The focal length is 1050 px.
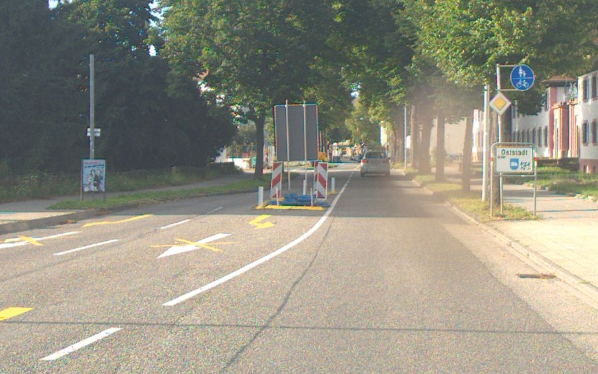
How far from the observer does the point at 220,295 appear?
1179cm

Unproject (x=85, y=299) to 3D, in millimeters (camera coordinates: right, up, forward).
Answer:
(-2268, -1133, 11232)

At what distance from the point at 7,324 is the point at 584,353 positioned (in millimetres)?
5038

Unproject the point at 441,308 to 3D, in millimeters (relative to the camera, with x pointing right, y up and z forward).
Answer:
(1516, -1230, 11141)

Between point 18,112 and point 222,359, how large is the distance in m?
29.3

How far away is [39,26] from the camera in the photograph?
129 ft

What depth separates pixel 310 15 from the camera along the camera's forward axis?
159 feet

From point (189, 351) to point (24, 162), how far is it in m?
29.2

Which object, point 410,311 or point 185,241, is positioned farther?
point 185,241

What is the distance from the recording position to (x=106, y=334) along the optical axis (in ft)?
30.0

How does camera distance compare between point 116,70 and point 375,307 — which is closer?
point 375,307

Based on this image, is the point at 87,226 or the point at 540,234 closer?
the point at 540,234

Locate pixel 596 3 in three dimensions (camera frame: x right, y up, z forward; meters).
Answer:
(7.24, 4.24, 25.18)

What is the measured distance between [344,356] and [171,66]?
41.4m

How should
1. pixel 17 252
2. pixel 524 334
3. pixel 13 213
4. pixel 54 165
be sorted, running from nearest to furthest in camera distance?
pixel 524 334 < pixel 17 252 < pixel 13 213 < pixel 54 165

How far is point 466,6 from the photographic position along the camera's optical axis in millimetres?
25067

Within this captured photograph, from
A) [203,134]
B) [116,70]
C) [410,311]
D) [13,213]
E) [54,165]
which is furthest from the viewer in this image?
[203,134]

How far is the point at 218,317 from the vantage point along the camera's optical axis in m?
10.1

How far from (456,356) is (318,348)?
3.73 ft

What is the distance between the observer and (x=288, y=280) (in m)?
13.3

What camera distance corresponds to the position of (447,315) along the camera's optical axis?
34.5 ft

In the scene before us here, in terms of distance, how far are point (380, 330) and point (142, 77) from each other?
4914 centimetres

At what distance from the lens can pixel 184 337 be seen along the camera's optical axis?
9047 mm
